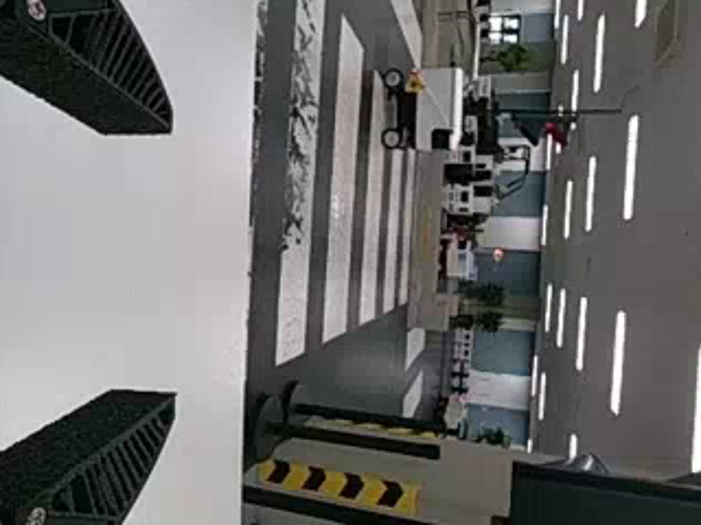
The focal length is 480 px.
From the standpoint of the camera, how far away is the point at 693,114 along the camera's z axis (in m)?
4.07

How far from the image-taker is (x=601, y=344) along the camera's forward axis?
6698 millimetres

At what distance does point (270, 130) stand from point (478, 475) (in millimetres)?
2023

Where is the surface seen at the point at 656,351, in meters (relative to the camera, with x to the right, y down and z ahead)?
(2.966, 0.864, 4.589)

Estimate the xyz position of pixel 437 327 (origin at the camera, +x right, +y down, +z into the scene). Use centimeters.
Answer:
(119.7, 89.8, 661.6)

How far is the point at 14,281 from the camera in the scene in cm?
32.3

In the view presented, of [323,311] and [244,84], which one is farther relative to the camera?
[323,311]

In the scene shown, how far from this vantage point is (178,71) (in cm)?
47.2

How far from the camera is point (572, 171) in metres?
9.57

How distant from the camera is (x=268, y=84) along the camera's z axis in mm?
2242

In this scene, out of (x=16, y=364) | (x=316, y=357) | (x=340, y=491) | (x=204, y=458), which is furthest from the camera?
(x=316, y=357)

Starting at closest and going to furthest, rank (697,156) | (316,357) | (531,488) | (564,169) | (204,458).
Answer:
1. (204,458)
2. (531,488)
3. (316,357)
4. (697,156)
5. (564,169)

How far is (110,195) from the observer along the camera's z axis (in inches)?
15.76

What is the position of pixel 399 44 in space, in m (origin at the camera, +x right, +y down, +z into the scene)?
(0.515, -2.293, 4.975)

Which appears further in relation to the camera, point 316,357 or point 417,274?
point 417,274

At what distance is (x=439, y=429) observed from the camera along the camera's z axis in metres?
2.55

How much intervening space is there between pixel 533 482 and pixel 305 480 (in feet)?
4.05

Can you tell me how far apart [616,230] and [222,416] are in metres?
6.81

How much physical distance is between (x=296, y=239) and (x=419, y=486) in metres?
1.42

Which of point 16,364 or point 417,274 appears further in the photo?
point 417,274

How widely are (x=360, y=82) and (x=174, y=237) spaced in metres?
3.51

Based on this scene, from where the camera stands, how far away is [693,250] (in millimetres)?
3908

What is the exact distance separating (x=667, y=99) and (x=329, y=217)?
12.774ft
